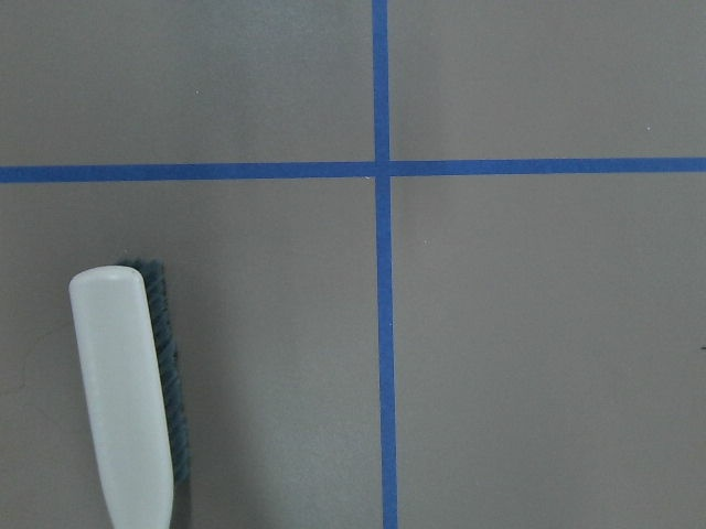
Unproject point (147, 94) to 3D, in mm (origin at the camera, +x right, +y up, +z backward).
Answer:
(-129, 105, -317)

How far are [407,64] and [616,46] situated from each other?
0.15 meters

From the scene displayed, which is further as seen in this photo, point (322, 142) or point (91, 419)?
point (322, 142)

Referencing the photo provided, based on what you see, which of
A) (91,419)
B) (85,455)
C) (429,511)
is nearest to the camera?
(91,419)

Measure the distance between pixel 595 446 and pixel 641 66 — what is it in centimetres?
26.7

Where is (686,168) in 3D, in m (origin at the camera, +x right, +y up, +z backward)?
(0.233, 0.067, -0.356)

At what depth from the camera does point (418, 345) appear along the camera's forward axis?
13.48 inches

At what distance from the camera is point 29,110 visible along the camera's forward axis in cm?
31.0

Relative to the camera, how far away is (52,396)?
1.057ft

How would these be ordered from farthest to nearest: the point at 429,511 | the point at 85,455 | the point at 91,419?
the point at 429,511
the point at 85,455
the point at 91,419

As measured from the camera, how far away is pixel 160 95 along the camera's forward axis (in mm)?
318

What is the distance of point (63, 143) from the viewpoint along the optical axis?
31.3 cm

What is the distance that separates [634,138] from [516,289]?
0.436ft

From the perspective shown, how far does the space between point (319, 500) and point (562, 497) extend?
6.72 inches

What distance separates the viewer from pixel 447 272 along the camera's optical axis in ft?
1.12

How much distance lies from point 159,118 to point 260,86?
66 millimetres

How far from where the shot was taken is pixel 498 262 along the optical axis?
0.35m

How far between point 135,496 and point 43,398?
0.09 metres

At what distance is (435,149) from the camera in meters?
0.34

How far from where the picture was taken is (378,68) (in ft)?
1.08

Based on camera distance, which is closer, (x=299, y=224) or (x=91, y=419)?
(x=91, y=419)

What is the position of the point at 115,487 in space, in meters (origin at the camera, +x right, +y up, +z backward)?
(-0.133, -0.125, -0.282)

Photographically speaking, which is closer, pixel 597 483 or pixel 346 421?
pixel 346 421
